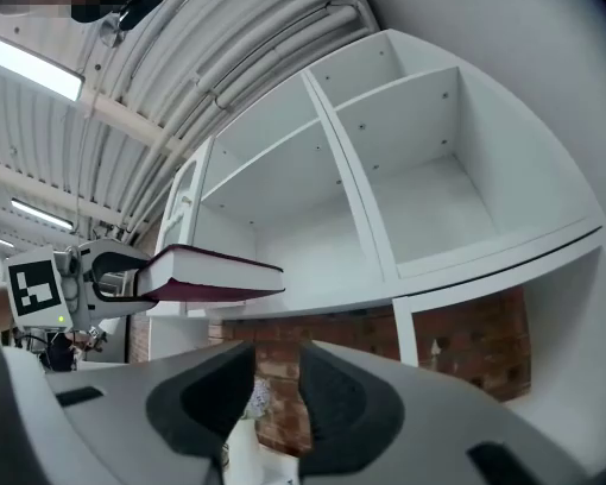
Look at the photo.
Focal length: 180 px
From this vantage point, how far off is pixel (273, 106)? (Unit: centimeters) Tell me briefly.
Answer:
52.6 cm, roughly.
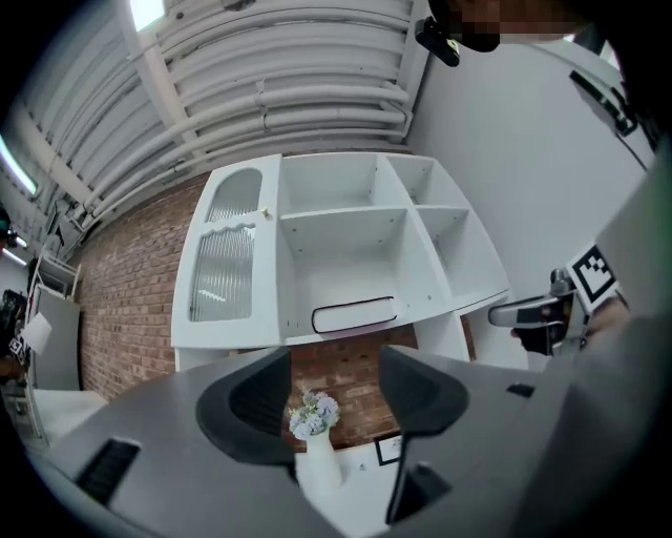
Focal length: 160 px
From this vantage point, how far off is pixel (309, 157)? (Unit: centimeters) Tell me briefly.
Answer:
54.5 cm, roughly.
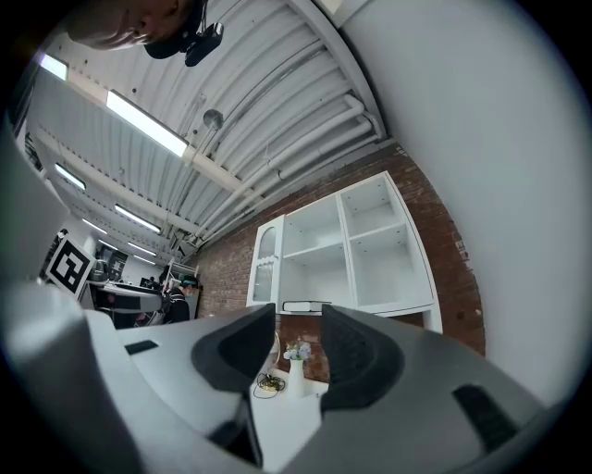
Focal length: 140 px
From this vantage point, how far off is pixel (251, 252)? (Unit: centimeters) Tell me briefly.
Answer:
169.8 cm, roughly.
